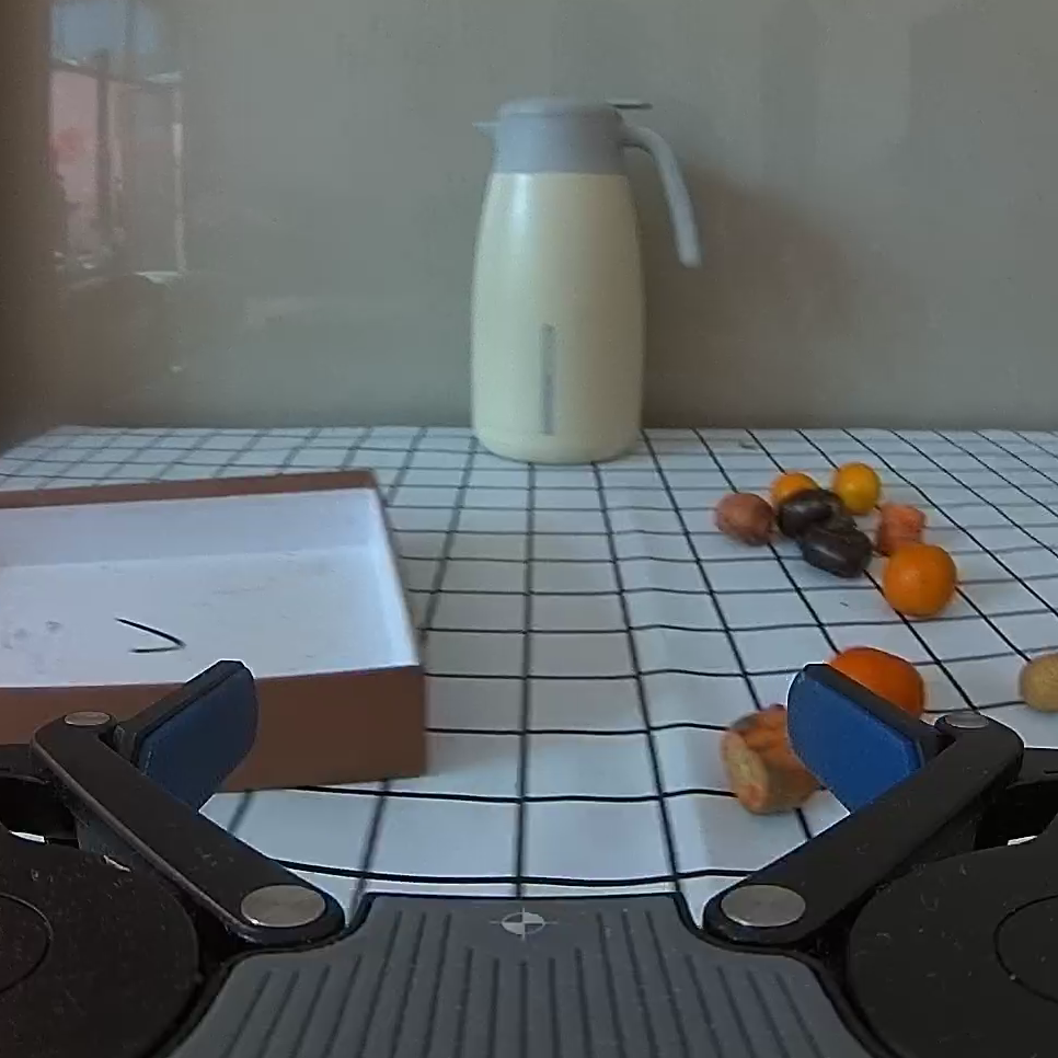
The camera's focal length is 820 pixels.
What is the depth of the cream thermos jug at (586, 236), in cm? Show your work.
Real size ~ 26.8 cm
Edges: (578, 461), (592, 102)
Apparent size = sqrt((592 - 578)**2 + (461 - 102)**2) = 359 px
Distance = focal length * real size / apparent size = 820 * 26.8 / 359 = 61.2 cm
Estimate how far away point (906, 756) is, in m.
0.094
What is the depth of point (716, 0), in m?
0.633
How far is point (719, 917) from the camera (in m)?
0.060
